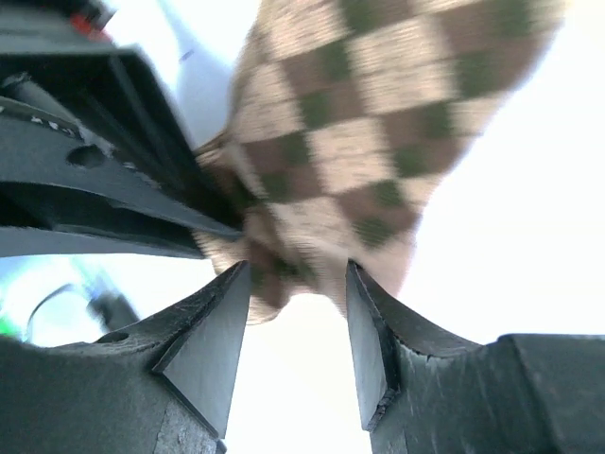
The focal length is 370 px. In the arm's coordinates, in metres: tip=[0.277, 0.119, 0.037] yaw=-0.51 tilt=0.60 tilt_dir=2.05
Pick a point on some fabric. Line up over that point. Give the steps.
Fabric: at (364, 96)
Spot straight below the gripper: (312, 255)
Offset right in the image ≈ 0.018 m
Offset up in the image ≈ 0.068 m
Image right, in the arm's axes = (cos(yaw), sin(yaw)) = (cos(-0.51), sin(-0.51)) = (0.873, -0.488)
Image up, in the arm's axes = (-sin(yaw), cos(yaw)) = (0.488, 0.873)
Move = offset right × image right + offset up × image up = 0.018 × (0.873, -0.488) + 0.068 × (0.488, 0.873) = (0.049, 0.051) m
Target = tip + move = (0.277, 0.119) + (0.049, 0.051) = (0.326, 0.170) m
Distance to move = √(0.049² + 0.051²) = 0.071 m
Already lined up (within 0.02 m)? 0.071 ≥ 0.02, so no
